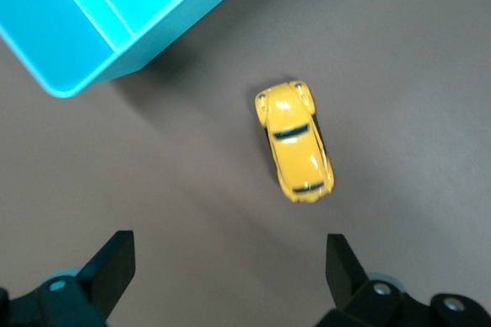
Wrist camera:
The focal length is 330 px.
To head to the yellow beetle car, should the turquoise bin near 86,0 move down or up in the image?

Down.

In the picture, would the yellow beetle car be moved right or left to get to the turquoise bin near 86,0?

Left.

